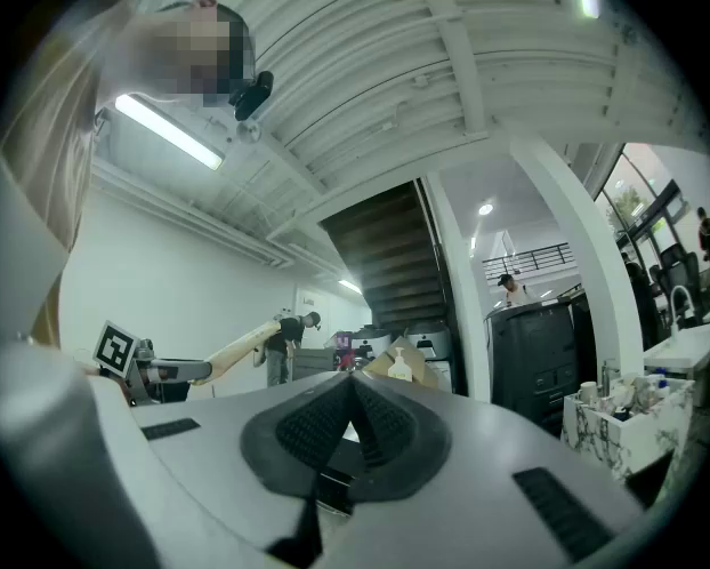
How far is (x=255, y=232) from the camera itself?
258.7 centimetres

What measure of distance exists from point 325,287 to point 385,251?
88.61 inches

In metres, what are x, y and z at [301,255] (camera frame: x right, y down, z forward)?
(-0.907, -0.499, 2.857)

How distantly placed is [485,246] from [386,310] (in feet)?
18.527

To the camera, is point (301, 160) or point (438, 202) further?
point (301, 160)

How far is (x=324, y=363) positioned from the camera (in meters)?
1.356

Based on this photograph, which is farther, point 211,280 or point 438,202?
point 211,280

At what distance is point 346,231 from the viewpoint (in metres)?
2.403

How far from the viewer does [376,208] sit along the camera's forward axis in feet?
6.504

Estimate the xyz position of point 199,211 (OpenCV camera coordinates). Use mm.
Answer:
(-2181, -1024, 1824)

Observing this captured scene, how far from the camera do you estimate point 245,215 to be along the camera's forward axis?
2245 mm

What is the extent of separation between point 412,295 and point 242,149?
2984mm

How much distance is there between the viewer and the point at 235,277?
98.21 inches

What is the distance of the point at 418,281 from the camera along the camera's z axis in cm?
259.6

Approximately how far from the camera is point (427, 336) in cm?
180.1

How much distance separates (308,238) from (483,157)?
251.3 cm

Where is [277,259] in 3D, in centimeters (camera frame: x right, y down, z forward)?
(-134.2, -43.0, 284.6)

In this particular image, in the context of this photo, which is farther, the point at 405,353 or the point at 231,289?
the point at 231,289

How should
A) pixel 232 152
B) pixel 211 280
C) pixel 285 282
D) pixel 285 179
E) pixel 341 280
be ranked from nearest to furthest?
pixel 232 152, pixel 285 179, pixel 211 280, pixel 285 282, pixel 341 280

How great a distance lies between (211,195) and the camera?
1.794 meters

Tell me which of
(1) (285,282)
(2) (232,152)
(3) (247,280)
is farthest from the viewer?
(1) (285,282)

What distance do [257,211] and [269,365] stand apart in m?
2.172

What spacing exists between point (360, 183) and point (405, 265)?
1303mm
